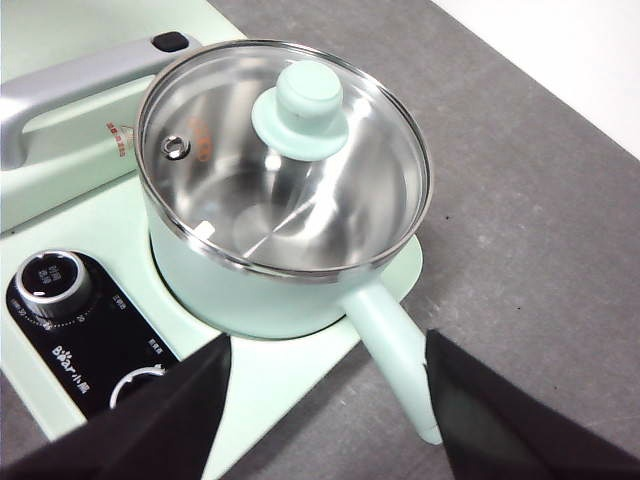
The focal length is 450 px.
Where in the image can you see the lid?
(299, 101)

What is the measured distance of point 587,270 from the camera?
447 mm

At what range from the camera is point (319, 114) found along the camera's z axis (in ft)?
0.675

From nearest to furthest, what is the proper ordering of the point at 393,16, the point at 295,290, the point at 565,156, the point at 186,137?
1. the point at 295,290
2. the point at 186,137
3. the point at 565,156
4. the point at 393,16

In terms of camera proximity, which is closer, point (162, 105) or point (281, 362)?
point (162, 105)

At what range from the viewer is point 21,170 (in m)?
0.252

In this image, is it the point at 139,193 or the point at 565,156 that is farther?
the point at 565,156

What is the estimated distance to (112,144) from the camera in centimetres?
28.1

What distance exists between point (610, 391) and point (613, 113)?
0.361m

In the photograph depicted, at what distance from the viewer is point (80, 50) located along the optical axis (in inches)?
12.19

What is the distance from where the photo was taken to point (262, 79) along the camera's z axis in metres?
0.273

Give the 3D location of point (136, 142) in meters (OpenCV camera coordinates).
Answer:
(-0.092, -0.046, 0.217)

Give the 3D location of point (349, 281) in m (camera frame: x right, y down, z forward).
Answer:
(0.010, 0.021, 0.218)

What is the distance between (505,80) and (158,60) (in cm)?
46.7

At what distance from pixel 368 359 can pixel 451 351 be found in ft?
0.806

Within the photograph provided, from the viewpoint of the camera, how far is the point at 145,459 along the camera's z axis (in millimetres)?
76

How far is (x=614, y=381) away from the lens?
387mm

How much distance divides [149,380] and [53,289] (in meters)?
0.070
